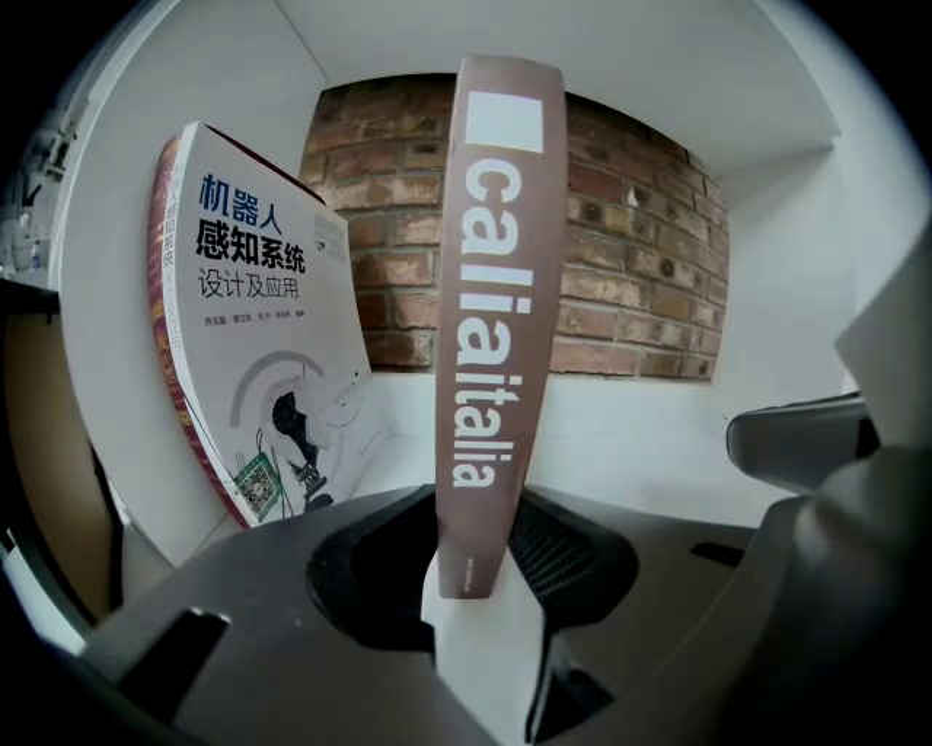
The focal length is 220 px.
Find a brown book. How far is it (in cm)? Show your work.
Location: (488, 337)
Endpoints: (440, 325), (551, 331)
Span in the image = sqrt((551 - 440)**2 + (331 - 325)**2) = 111 px
Actual span ~ 2.9 cm
Depth = focal length * actual span / span in the image = 220 * 2.9 / 111 = 5.7 cm
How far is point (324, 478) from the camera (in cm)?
14.3
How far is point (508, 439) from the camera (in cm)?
6.3
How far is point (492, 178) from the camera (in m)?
0.042
